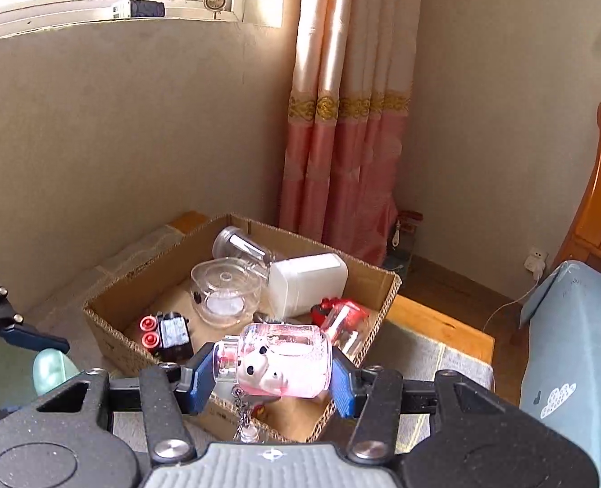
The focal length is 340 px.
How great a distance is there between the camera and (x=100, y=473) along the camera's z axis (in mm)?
39

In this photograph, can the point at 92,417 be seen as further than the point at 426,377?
No

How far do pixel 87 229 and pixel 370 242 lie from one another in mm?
904

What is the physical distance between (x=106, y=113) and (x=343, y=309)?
15.62 inches

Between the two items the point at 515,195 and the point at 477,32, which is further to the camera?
the point at 515,195

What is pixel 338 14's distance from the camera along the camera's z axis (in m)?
0.545

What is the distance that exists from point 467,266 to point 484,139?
0.544 metres

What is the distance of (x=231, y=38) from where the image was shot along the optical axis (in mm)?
525

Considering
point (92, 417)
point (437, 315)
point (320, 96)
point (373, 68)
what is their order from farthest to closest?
point (373, 68)
point (320, 96)
point (437, 315)
point (92, 417)

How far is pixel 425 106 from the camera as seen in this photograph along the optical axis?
1148mm

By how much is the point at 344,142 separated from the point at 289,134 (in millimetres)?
130

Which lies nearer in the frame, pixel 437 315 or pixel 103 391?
pixel 103 391

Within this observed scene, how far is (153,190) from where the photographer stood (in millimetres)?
512

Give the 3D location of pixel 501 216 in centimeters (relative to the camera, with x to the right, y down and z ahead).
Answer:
(80.2, -12.4, 116.2)

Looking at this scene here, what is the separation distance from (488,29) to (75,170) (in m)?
1.298

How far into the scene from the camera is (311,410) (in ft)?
0.949

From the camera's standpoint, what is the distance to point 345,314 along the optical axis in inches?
13.35

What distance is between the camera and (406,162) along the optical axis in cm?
128.8

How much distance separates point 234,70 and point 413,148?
0.886 m

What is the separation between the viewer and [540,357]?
0.776 m

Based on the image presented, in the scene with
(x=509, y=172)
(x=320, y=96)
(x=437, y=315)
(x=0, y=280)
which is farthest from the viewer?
(x=509, y=172)

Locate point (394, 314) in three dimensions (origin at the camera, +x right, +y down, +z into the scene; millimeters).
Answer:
(127, 93, 431)

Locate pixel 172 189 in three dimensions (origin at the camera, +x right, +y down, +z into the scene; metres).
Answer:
(-0.221, -0.099, 0.551)
